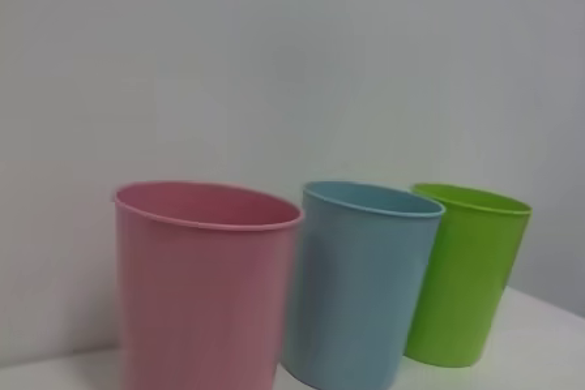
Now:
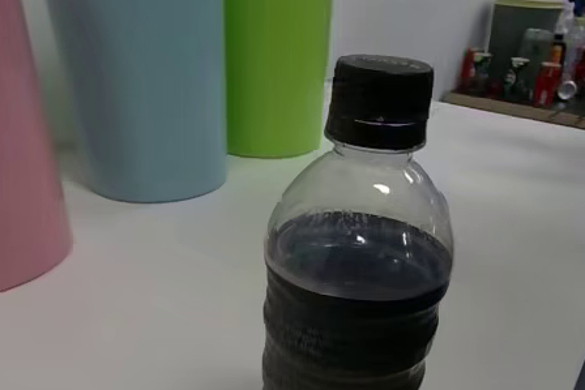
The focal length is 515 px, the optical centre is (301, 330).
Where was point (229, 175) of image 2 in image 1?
[402, 376]
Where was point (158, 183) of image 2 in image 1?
[343, 382]
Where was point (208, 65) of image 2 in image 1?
[407, 305]
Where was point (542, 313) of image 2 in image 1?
out of view
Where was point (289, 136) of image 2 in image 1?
[456, 353]
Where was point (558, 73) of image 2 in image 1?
out of view
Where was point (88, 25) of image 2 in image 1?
[328, 268]
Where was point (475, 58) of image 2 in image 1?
out of view
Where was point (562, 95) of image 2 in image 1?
out of view
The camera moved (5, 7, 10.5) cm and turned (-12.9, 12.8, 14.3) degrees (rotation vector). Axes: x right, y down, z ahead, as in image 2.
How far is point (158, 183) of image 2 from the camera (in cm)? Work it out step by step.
Same point in image 1: (343, 382)
Lens distortion: small
With the camera's turn undone = (343, 382) rotated by (12.9, -12.8, -14.3) degrees = (225, 269)
Parallax in y = 269 - 183 = 86 px
Pixels from centre = 269 - 330 = -61 px
Depth = (focal length * move down - pixels from centre * move ahead) / parallax = (515 * 7 - (-61) * 10.5) / 86 = (3605 - (-640.5)) / 86 = 4245.5 / 86 = 49.4 cm
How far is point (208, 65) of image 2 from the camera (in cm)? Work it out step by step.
Same point in image 1: (407, 305)
Lens distortion: small
With the camera's turn undone = (407, 305) rotated by (12.9, -12.8, -14.3) degrees = (269, 176)
Parallax in y = 176 - 65 = 111 px
Pixels from centre = 176 - 330 = -154 px
Depth = (focal length * move down - pixels from centre * move ahead) / parallax = (515 * 7 - (-154) * 10.5) / 111 = (3605 - (-1617)) / 111 = 5222 / 111 = 47.0 cm
